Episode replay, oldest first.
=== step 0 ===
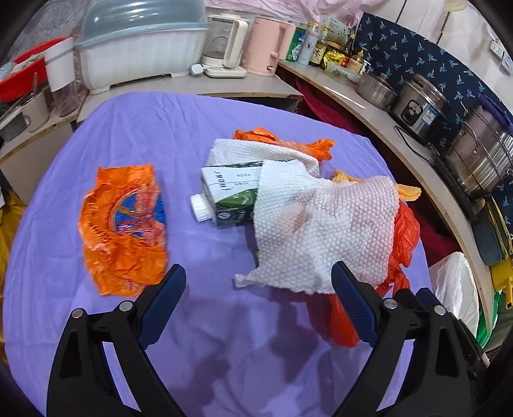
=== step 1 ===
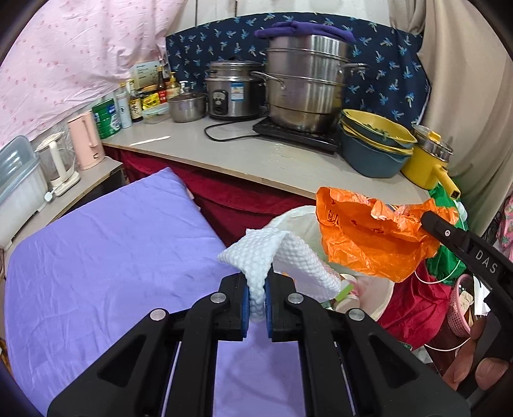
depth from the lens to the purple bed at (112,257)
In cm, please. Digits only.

29.9

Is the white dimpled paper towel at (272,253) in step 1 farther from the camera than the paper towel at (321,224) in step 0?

nope

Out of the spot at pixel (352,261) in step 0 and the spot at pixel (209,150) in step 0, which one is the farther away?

spot at pixel (209,150) in step 0

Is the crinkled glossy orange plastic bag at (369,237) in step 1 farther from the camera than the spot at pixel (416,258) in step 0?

nope

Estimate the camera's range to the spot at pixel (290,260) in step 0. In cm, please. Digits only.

13.9

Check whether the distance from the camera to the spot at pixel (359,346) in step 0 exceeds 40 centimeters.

nope

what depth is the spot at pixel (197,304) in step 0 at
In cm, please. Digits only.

15.0

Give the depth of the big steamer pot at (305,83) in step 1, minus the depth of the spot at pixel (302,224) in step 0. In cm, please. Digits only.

30.2

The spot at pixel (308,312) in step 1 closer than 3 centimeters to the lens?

nope

